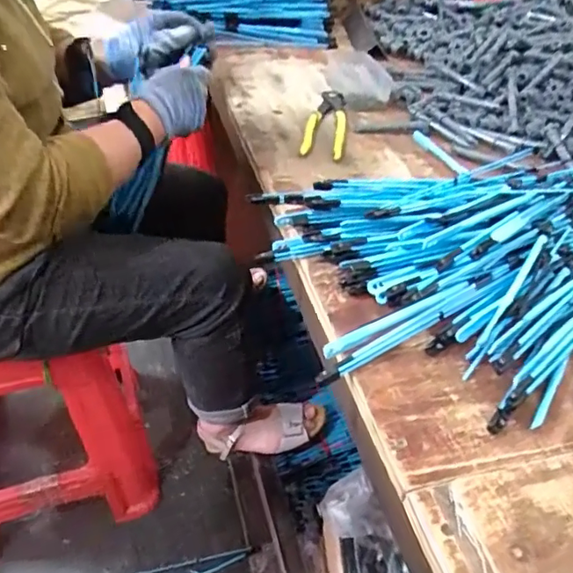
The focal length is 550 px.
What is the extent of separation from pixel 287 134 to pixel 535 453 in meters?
0.465

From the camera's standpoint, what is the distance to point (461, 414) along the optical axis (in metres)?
0.386

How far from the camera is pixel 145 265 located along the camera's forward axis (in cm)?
72.1

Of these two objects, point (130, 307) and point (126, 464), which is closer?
point (130, 307)

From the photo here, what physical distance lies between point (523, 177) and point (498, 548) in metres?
0.384

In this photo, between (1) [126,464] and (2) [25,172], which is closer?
(2) [25,172]

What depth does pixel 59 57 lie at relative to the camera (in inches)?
28.78

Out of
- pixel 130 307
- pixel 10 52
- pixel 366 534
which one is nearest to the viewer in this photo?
pixel 10 52

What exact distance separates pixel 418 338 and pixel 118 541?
0.957 m

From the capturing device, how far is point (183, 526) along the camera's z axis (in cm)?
115.1

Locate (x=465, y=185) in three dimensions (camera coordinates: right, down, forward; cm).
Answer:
(17.8, -10.0, 54.5)

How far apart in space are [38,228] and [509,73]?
66.1 cm

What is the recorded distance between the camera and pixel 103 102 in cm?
78.3

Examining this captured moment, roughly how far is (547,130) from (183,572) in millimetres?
964

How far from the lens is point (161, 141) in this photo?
0.693m

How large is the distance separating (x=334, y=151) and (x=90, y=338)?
1.312 ft

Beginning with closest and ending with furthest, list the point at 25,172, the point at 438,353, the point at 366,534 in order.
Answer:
the point at 438,353 < the point at 25,172 < the point at 366,534

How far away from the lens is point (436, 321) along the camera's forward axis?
439 mm

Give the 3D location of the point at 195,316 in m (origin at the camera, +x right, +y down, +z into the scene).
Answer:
(-0.126, 0.042, 0.755)

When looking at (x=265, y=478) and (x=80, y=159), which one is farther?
(x=265, y=478)

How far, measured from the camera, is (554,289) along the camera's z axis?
466 millimetres

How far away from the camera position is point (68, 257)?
2.248 ft

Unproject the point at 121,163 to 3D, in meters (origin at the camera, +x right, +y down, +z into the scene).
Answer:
(-0.194, -0.144, 0.643)
